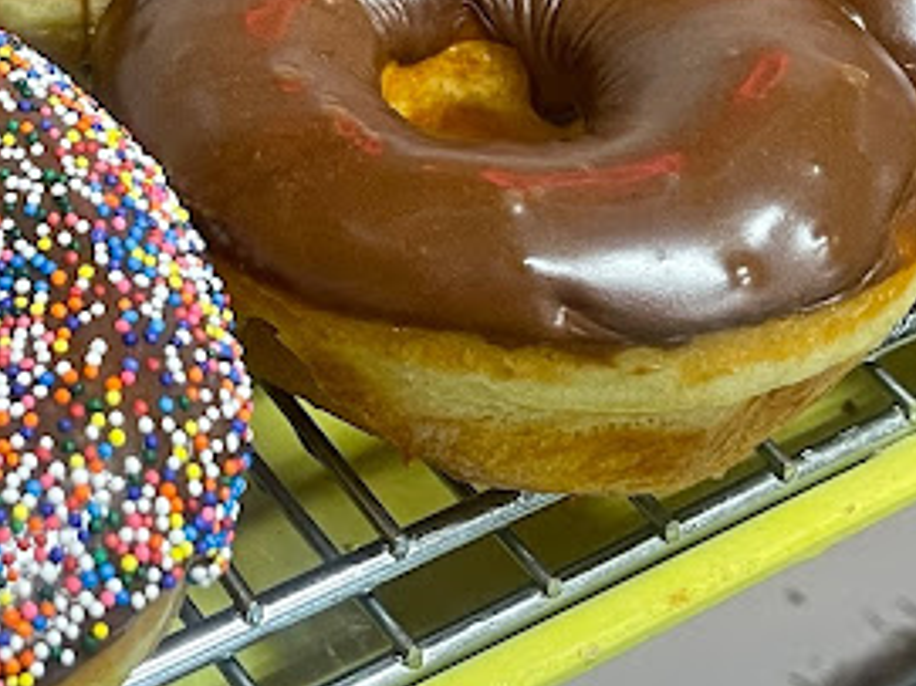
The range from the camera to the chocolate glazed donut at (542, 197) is 34 cm.
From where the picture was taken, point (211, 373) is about 33 cm away.
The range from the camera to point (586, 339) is 34 cm.
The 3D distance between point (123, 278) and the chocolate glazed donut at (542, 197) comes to 5 cm.
